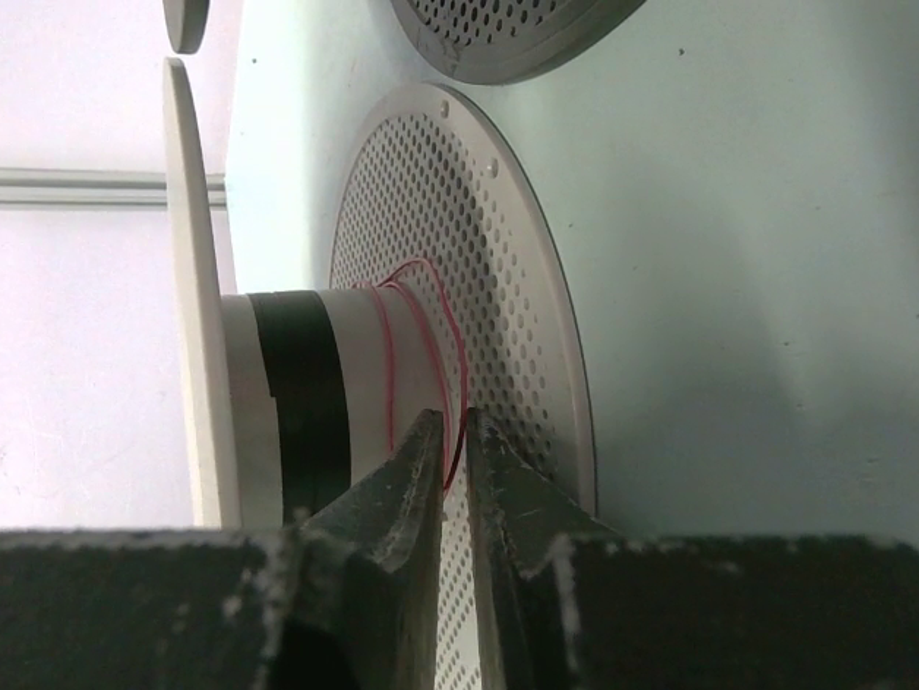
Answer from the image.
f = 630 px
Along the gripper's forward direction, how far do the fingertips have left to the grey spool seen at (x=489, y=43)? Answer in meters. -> Approx. 0.056 meters.
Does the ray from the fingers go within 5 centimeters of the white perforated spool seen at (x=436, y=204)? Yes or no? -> Yes
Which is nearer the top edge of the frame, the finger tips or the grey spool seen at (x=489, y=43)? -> The grey spool seen at (x=489, y=43) is nearer the top of the frame than the finger tips.
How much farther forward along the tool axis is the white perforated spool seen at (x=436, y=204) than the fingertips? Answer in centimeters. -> It's 5.5 centimeters.
